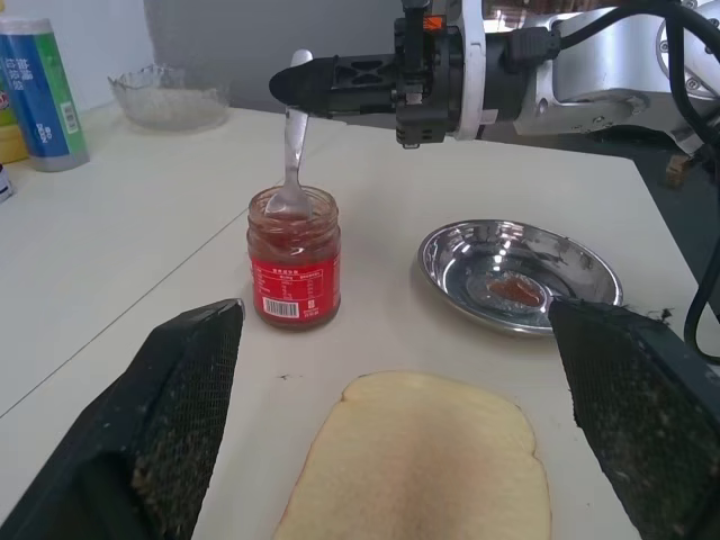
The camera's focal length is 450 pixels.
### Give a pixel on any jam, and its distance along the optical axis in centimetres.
x=295, y=271, 26 centimeters

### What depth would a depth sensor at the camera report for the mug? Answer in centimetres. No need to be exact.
Not found.

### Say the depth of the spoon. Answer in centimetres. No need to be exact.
25 centimeters.

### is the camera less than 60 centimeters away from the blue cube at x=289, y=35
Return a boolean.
Blue cube not visible.

